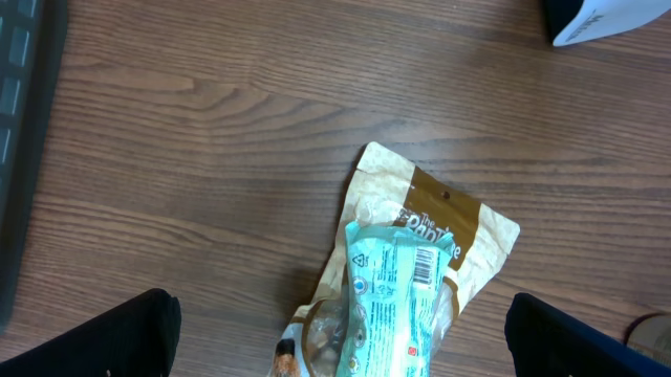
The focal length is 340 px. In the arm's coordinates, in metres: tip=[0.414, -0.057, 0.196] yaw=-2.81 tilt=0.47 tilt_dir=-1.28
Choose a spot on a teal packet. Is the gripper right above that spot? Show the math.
Teal packet: at (393, 293)
Going straight down, the gripper lands at: (331, 231)
Offset right in the image ≈ 0.044 m
Offset up in the image ≈ -0.037 m
Image right, in the arm's axes = (cos(yaw), sin(yaw)) = (cos(-2.81), sin(-2.81)) = (-0.946, -0.326)
Image up, in the arm's axes = (-sin(yaw), cos(yaw)) = (0.326, -0.946)
Move = offset right × image right + offset up × image up = 0.044 × (-0.946, -0.326) + (-0.037) × (0.326, -0.946) = (-0.054, 0.021) m
New position = tip + move = (0.414, -0.057) + (-0.054, 0.021) = (0.360, -0.036) m
Length of the move = √((-0.054)² + 0.021²) = 0.058 m
Lined up (within 0.02 m)? 0.058 ≥ 0.02, so no
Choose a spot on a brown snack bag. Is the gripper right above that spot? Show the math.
Brown snack bag: at (451, 214)
Going straight down, the gripper lands at: (331, 231)
Offset right in the image ≈ 0.096 m
Offset up in the image ≈ 0.018 m
Image right, in the arm's axes = (cos(yaw), sin(yaw)) = (cos(-2.81), sin(-2.81)) = (-0.946, -0.326)
Image up, in the arm's axes = (-sin(yaw), cos(yaw)) = (0.326, -0.946)
Move = offset right × image right + offset up × image up = 0.096 × (-0.946, -0.326) + 0.018 × (0.326, -0.946) = (-0.085, -0.048) m
New position = tip + move = (0.414, -0.057) + (-0.085, -0.048) = (0.329, -0.105) m
Length of the move = √((-0.085)² + (-0.048)²) = 0.098 m
Lined up (within 0.02 m)? 0.098 ≥ 0.02, so no
